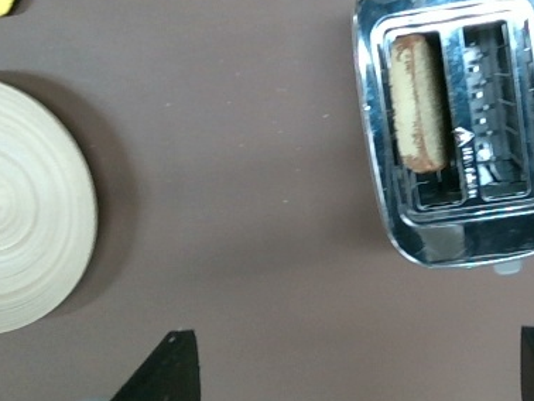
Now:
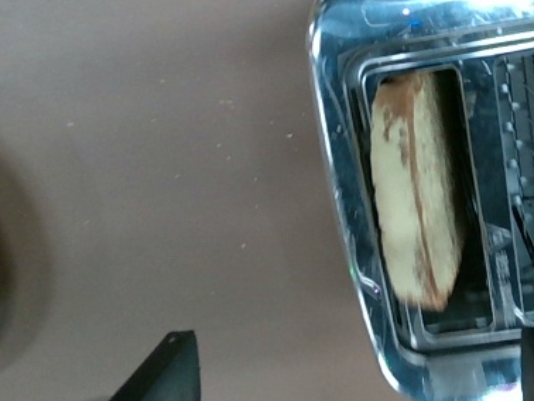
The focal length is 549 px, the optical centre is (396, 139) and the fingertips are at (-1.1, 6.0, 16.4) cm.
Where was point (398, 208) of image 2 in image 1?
[404, 96]
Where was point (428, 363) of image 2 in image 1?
[422, 230]
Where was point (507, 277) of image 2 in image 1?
[471, 162]
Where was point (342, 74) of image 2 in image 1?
[372, 33]
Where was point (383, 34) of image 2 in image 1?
[398, 9]
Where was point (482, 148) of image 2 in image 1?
[454, 79]
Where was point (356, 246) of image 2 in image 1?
[376, 141]
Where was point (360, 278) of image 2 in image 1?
[378, 167]
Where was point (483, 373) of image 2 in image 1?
[459, 238]
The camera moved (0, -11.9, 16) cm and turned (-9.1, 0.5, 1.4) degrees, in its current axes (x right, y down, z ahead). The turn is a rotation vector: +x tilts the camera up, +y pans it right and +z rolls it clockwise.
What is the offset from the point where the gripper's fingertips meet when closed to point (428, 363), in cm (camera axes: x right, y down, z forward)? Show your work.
In image 1: (422, 230)
Lens distortion: small
Corrected for the turn = (422, 230) rotated by (9.1, -0.5, -1.4) degrees = (418, 141)
Disparity in y = 141 - 363 = -222 px
Pixels from centre = 141 - 139 = 2 px
Depth = (focal length × move down - pixels from centre × move ahead) / disparity = (549 × (-11.9) - 2 × 16) / (-222) = (-6533.1 - 32) / (-222) = -6565.1 / (-222) = 29.6 cm
Right of the camera ≈ 1.8 cm
Down from the camera ≈ 12.2 cm
Offset = (right, down, depth) - fingertips = (1.8, 12.2, 29.6) - (-1.1, 6.0, 16.4) = (2.9, 6.2, 13.2) cm
Between the fingers? no
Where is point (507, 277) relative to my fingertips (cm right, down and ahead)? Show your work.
In image 1: (471, 162)
Lens distortion: small
Corrected for the turn = (471, 162) rotated by (9.1, -0.5, -1.4) degrees = (466, 73)
Disparity in y = 73 - 277 = -204 px
Pixels from centre = 73 - 139 = -66 px
Depth = (focal length × move down - pixels from centre × move ahead) / disparity = (549 × (-11.9) - (-66) × 16) / (-204) = (-6533.1 - (-1056)) / (-204) = -5477.1 / (-204) = 26.8 cm
Right of the camera = (x - centre x) × depth / focal length = (507 - 396) × 26.8 / 549 = 5.4 cm
Down from the camera = (y - centre y) × depth / focal length = (277 - 139) × 26.8 / 549 = 6.7 cm
Offset = (right, down, depth) - fingertips = (5.4, 6.7, 26.8) - (-1.1, 6.0, 16.4) = (6.5, 0.7, 10.4) cm
Between the fingers? no
